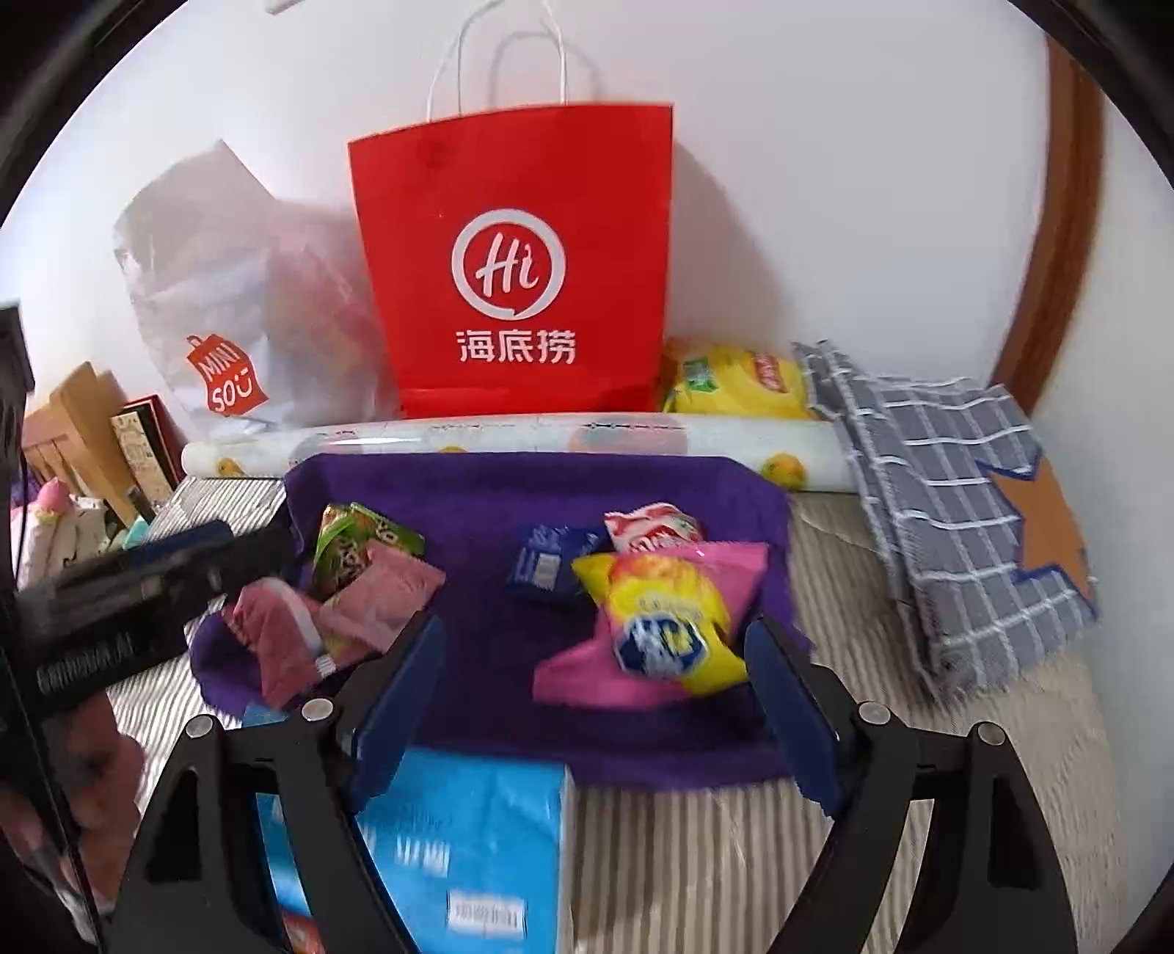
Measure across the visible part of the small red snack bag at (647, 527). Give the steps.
True size ≈ 5.7 cm
Opposite edges: (610, 534), (695, 519)
Size in pixels = √((695 - 610)² + (534 - 519)²) = 86 px
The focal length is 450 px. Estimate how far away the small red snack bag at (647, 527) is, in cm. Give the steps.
Distance = focal length × true size / size in pixels = 450 × 5.7 / 86 = 29.8 cm
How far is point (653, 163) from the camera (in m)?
0.220
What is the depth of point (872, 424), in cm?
27.9
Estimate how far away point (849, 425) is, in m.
0.306
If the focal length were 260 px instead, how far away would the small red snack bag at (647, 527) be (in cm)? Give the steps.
Distance = focal length × true size / size in pixels = 260 × 5.7 / 86 = 17.2 cm
